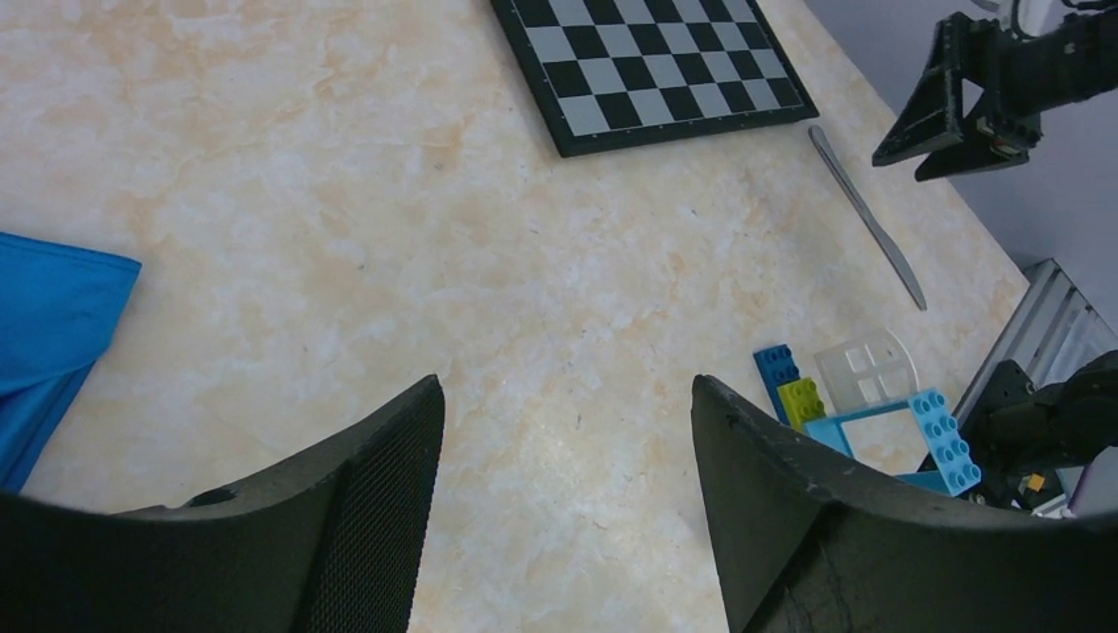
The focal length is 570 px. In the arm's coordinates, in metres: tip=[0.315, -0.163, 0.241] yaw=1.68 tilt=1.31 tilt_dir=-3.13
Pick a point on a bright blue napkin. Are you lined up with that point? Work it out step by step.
Bright blue napkin: pixel (67, 284)
Going straight down, the gripper lands at: (436, 492)
Gap right in the image ≈ -0.200 m
Gap up in the image ≈ 0.087 m
Image right, in the arm's axes = (cos(yaw), sin(yaw)) = (cos(1.68), sin(1.68)) = (-0.109, 0.994)
Image up, in the arm's axes = (-sin(yaw), cos(yaw)) = (-0.994, -0.109)
Move = gap right × image right + gap up × image up = -0.200 × (-0.109, 0.994) + 0.087 × (-0.994, -0.109) = (-0.065, -0.208) m
Target = tip + move = (0.315, -0.163) + (-0.065, -0.208) = (0.250, -0.371) m
Distance to move = √((-0.065)² + (-0.208)²) = 0.218 m
Lined up (within 0.02 m)? 0.218 ≥ 0.02, so no
